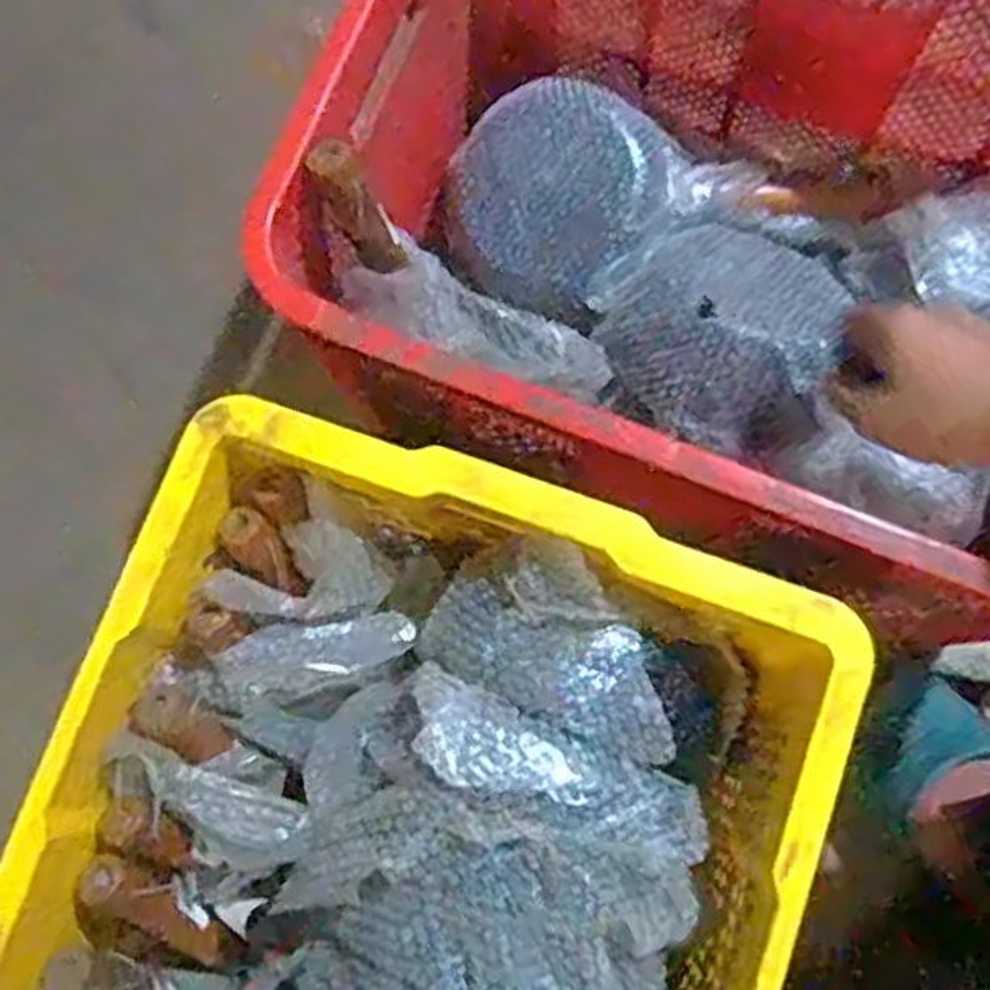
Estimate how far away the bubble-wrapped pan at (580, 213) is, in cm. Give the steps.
Edges: (627, 100), (479, 289)
Physical size ≈ 17.6 cm
Apparent size = √((627 − 479)² + (289 − 100)²) = 240 px
Focal length ≈ 1020 px
Depth = focal length × physical size / apparent size = 1020 × 17.6 / 240 = 74.8 cm
